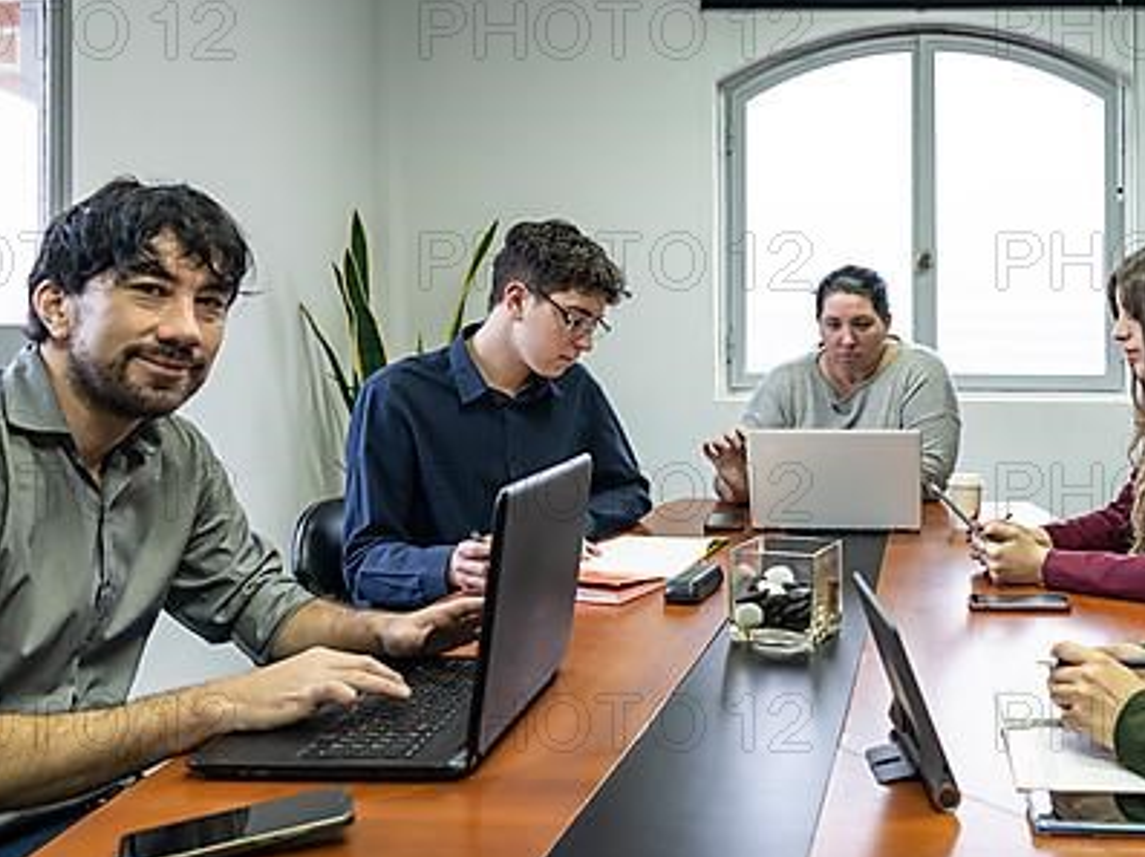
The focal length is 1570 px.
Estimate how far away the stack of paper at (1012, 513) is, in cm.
352.9
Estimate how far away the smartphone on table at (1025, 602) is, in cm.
235.4
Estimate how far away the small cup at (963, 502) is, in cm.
335.2
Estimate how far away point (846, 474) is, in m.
3.164
